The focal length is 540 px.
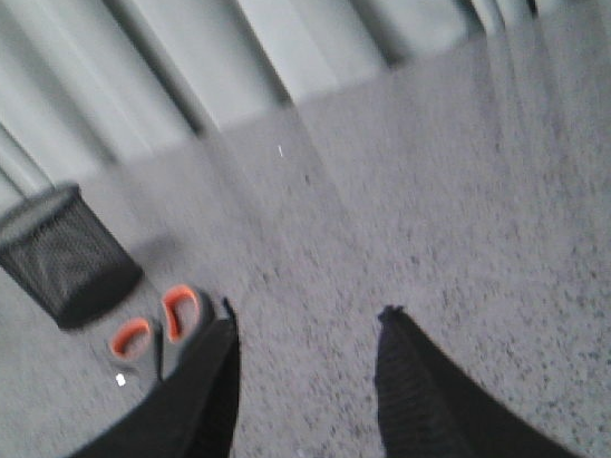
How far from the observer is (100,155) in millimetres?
842

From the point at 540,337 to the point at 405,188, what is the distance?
0.178 meters

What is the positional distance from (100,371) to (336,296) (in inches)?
7.28

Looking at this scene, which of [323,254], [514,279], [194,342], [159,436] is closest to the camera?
[159,436]

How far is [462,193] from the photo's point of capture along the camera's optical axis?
1.220 ft

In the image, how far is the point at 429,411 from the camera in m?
0.082

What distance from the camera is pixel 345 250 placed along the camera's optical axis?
38.3cm

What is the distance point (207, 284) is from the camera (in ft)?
1.418

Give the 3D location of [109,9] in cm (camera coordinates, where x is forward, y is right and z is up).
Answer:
(70.2, -25.2, 28.3)

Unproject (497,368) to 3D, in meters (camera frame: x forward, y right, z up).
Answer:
(0.253, 0.088, -0.064)

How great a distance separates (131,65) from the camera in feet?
2.342

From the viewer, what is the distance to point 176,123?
755 mm

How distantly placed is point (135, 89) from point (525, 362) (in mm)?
627

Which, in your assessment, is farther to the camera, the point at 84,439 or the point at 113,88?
the point at 113,88

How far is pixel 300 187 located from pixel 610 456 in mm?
336

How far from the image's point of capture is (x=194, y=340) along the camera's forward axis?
1.196 feet

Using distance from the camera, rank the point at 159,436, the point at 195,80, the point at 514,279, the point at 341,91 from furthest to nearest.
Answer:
the point at 195,80, the point at 341,91, the point at 514,279, the point at 159,436

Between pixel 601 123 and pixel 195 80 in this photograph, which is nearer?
pixel 601 123

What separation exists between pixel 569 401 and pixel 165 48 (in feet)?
2.048

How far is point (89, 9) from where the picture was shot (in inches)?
26.80

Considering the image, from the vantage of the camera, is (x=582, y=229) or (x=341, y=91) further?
(x=341, y=91)

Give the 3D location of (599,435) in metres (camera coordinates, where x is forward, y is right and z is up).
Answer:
(0.210, 0.111, -0.078)

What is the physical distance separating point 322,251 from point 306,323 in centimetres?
7.1
